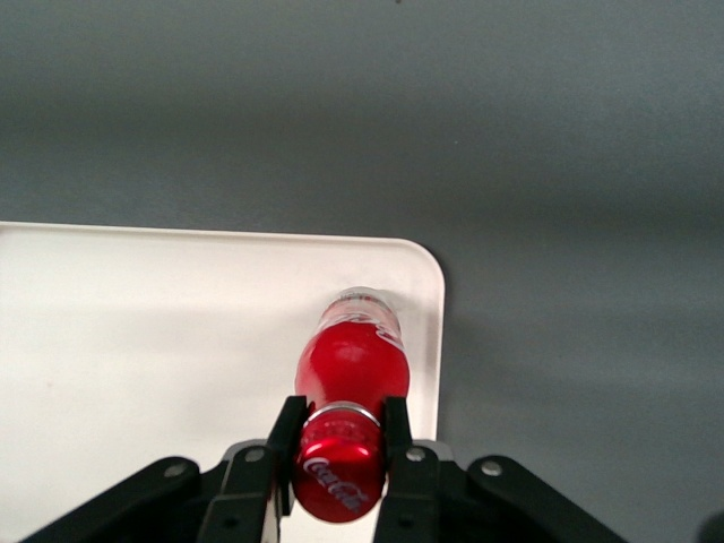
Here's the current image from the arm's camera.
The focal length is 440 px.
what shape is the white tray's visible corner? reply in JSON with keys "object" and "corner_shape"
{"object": "white tray", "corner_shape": "rounded"}
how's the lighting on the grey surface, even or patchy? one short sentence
The lighting is uneven, with darker and lighter bands across the grey surface.
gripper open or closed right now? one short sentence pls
The gripper is partly closed, with its fingers on either side of the red bottle's cap.
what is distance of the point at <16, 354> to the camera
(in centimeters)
34.2 centimeters.
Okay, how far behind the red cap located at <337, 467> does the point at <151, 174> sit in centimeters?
21.6 centimeters.
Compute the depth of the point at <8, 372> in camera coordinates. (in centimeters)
34.3 centimeters.
